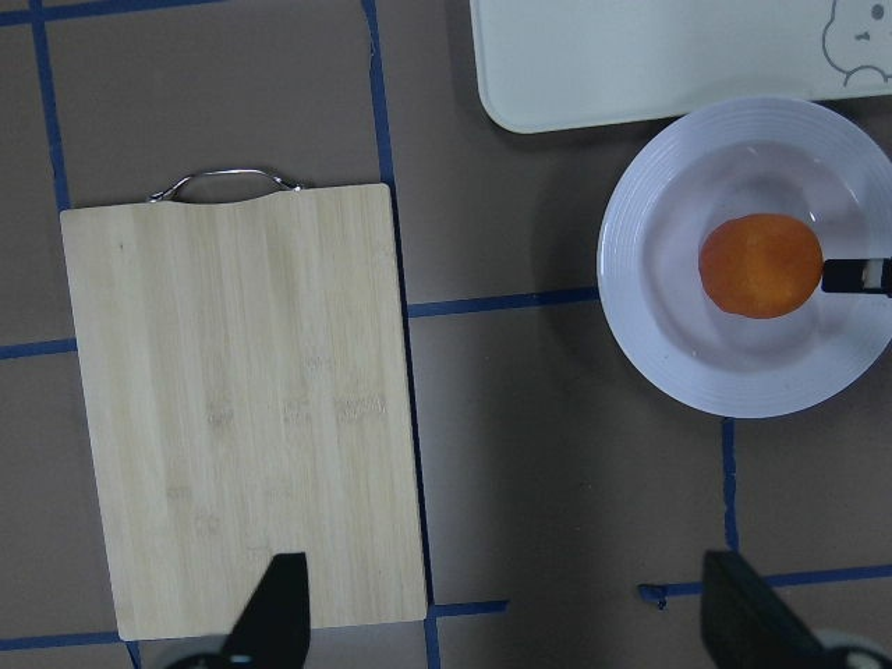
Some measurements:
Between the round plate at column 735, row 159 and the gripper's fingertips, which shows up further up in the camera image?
The round plate at column 735, row 159
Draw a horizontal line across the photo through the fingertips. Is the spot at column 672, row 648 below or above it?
Below
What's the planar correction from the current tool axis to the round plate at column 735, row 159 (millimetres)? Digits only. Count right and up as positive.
(+185, +148)
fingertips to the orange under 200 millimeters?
No
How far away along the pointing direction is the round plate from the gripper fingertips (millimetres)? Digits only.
313
